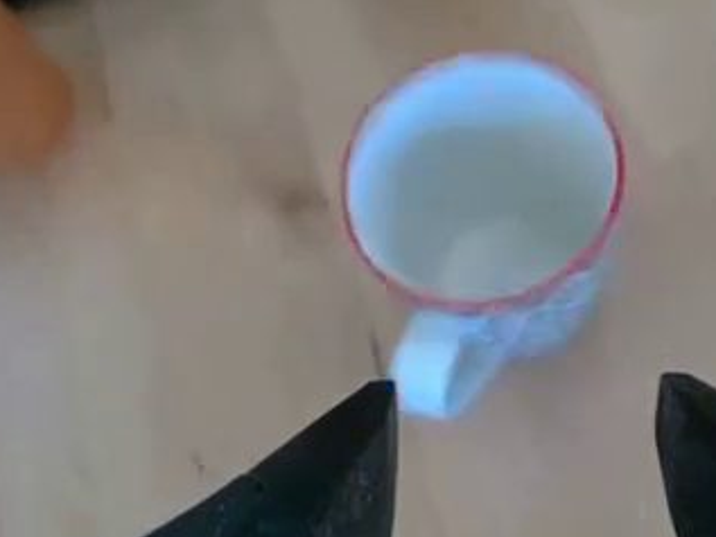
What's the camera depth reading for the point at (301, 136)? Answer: Approximately 37.6 centimeters.
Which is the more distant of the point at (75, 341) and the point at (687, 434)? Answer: The point at (75, 341).
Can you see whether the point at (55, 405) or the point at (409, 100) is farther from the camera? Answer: The point at (55, 405).
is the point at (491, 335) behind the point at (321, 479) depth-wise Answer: Yes.
